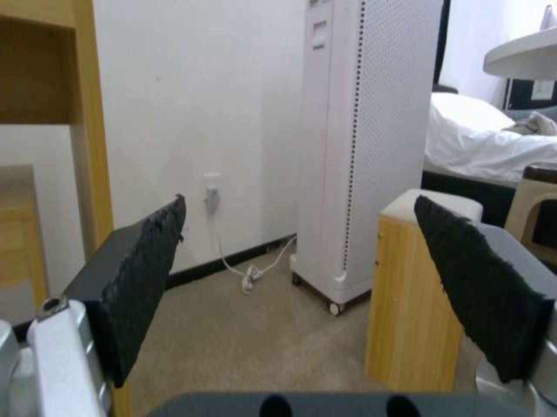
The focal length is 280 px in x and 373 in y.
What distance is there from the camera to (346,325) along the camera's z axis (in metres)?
1.105

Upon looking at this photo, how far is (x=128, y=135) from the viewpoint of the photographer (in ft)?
3.539

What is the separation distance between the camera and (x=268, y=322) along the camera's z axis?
1.095m

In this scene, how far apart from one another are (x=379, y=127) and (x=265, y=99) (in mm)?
610

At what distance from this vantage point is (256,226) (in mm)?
1527

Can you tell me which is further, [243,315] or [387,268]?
[243,315]

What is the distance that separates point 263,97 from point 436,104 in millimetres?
1221

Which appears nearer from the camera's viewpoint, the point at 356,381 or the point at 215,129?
the point at 356,381

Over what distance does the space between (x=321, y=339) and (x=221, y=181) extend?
0.703m

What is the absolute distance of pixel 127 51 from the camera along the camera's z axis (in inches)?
40.24

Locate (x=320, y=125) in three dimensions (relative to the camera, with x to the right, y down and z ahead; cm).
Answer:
(15.6, -23.2, 106.9)

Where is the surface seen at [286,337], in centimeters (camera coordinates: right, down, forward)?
(2.6, 35.8, 102.9)

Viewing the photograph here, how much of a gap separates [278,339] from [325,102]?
670mm

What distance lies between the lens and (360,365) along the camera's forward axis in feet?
3.041

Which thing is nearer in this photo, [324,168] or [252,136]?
[324,168]

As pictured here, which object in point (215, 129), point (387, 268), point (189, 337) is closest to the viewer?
point (387, 268)

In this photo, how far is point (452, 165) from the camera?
5.721ft

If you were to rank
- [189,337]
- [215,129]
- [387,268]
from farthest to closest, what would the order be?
[215,129]
[189,337]
[387,268]

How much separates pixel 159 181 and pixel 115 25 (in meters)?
0.449

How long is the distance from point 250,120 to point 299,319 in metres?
0.740

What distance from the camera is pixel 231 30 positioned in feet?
4.065

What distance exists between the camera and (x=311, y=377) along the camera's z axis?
878 mm

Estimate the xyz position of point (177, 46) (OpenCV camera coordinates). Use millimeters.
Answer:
(-406, -482, 1120)
